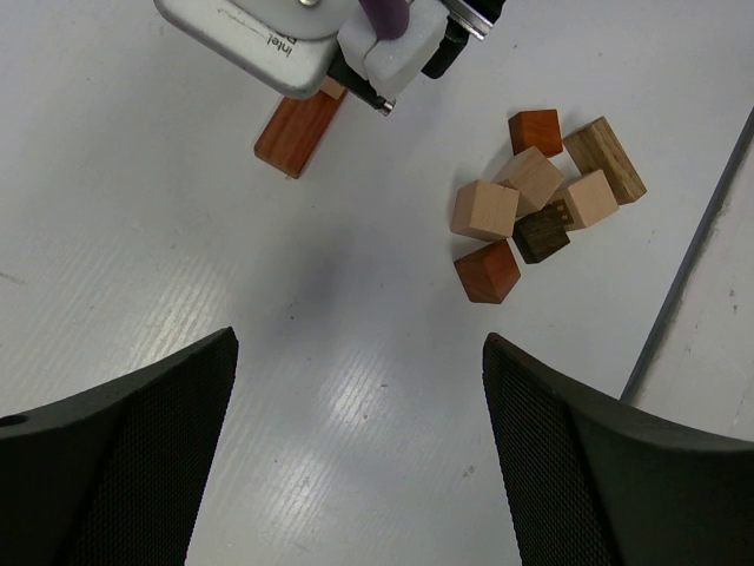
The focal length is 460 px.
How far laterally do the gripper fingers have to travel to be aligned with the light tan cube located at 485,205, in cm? right 7.1 cm
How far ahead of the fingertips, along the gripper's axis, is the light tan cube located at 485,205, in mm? 135 mm
